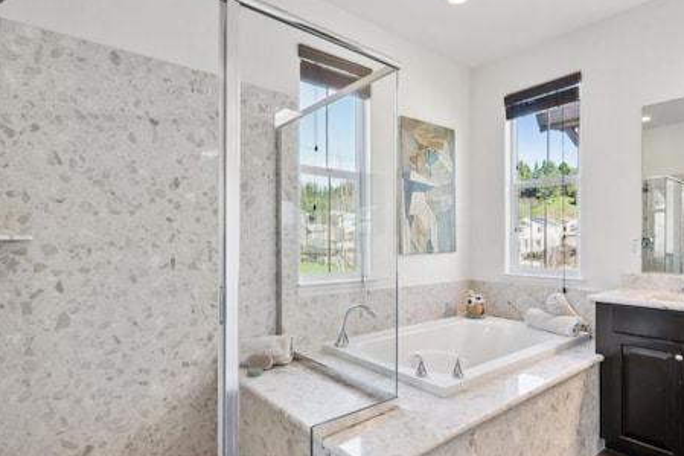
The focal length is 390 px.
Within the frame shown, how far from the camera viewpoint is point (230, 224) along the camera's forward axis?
1309mm

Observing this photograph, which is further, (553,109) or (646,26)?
(553,109)

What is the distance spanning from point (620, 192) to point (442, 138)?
4.31 feet

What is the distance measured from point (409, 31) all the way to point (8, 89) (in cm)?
235

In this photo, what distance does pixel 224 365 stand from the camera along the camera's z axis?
4.30ft

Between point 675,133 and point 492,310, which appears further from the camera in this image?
point 492,310

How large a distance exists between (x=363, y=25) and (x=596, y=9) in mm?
1538

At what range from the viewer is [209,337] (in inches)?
82.7

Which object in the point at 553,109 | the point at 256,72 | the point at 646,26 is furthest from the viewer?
the point at 553,109

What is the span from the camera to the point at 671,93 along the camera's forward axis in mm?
2314

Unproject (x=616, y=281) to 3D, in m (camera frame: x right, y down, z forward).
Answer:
(1.84, 0.36, 2.50)

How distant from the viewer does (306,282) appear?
5.79 ft

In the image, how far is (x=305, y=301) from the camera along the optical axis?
5.76 ft

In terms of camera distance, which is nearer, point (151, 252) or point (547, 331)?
point (151, 252)

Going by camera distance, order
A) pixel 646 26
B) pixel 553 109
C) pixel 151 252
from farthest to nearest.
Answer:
1. pixel 553 109
2. pixel 646 26
3. pixel 151 252

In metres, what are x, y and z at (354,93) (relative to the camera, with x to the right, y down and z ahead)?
(0.07, -0.69, 2.01)

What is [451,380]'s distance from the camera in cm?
177

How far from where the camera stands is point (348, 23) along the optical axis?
263 cm

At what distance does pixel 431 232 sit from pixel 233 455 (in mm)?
2162

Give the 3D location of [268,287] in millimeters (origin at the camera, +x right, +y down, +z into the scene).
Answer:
(-281, 233, 1527)

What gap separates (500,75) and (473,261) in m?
1.57

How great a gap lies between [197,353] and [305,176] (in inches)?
44.0

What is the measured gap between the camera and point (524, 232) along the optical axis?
3.04 meters
